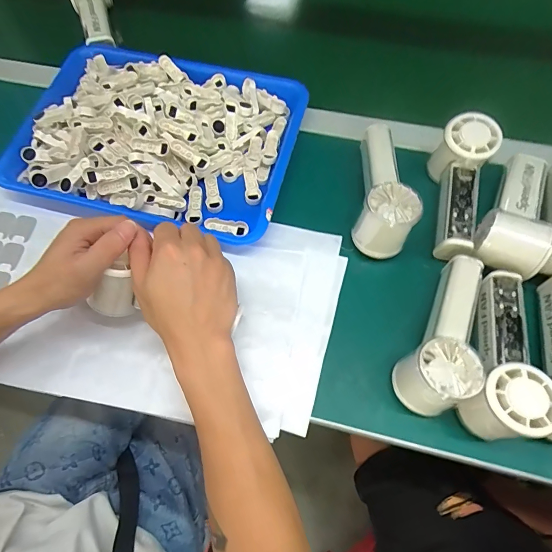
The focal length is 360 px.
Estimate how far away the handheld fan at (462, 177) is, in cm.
38.9
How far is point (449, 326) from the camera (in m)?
0.316
